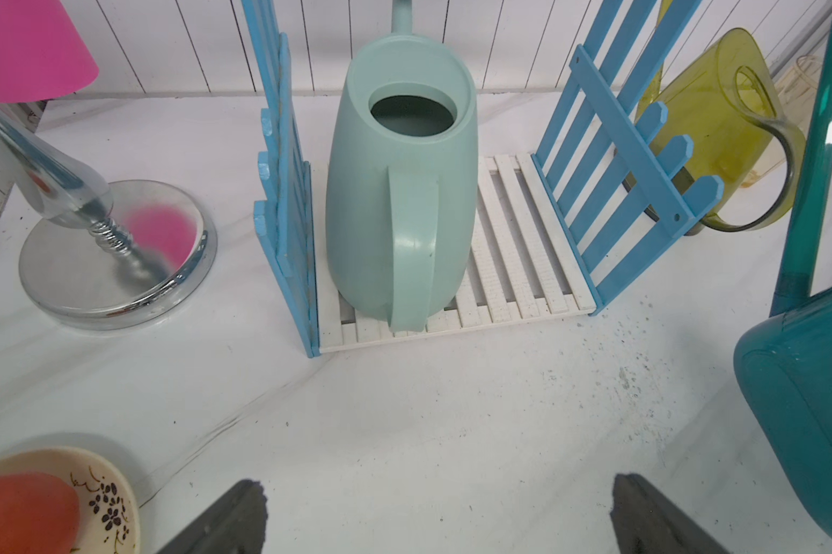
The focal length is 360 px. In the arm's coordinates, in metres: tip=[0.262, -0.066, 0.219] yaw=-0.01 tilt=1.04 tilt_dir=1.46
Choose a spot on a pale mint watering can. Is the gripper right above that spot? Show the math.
Pale mint watering can: at (403, 154)
Where the gripper would land: (377, 512)
Error right in the picture ≈ -0.006 m, after correcting for the viewing angle (in raw pixels, the point is right of the landing spot)
Error up in the picture ≈ 0.157 m
Picture right, in the arm's axes = (cos(yaw), sin(yaw)) = (cos(-0.01), sin(-0.01)) = (1.000, -0.010)
Picture up, in the arm's axes = (-sin(yaw), cos(yaw)) = (0.010, 1.000)
Move = error right × picture right + error up × picture up = -0.006 × (1.000, -0.010) + 0.157 × (0.010, 1.000) = (-0.004, 0.157) m
Goal = tip + move = (0.262, -0.066) + (-0.004, 0.157) = (0.258, 0.091) m
Length of the move = √((-0.004)² + 0.157²) = 0.157 m
Lined up (within 0.02 m)? 0.157 ≥ 0.02, so no
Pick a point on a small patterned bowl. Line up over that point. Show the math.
Small patterned bowl: at (106, 549)
Where the gripper would land: (377, 512)
Error right in the picture ≈ -0.176 m
Error up in the picture ≈ -0.020 m
Picture right, in the arm's axes = (cos(yaw), sin(yaw)) = (cos(-0.01), sin(-0.01)) = (1.000, -0.010)
Picture up, in the arm's axes = (-sin(yaw), cos(yaw)) = (0.010, 1.000)
Move = error right × picture right + error up × picture up = -0.176 × (1.000, -0.010) + (-0.020) × (0.010, 1.000) = (-0.176, -0.018) m
Goal = tip + move = (0.262, -0.066) + (-0.176, -0.018) = (0.086, -0.084) m
Length of the move = √((-0.176)² + (-0.018)²) = 0.177 m
Lined up to begin with (within 0.02 m)? 0.177 ≥ 0.02, so no
